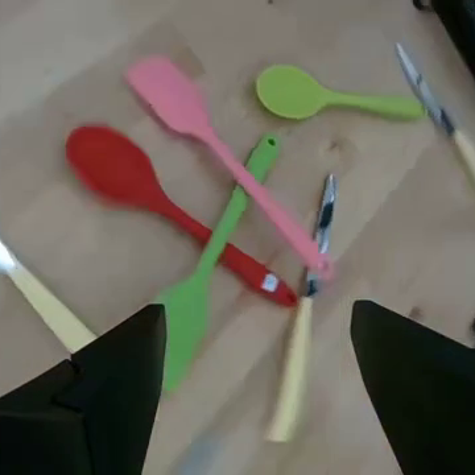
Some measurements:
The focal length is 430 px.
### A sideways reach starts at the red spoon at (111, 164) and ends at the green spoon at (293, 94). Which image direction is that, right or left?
right

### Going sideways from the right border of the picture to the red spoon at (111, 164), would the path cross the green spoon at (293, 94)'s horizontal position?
yes

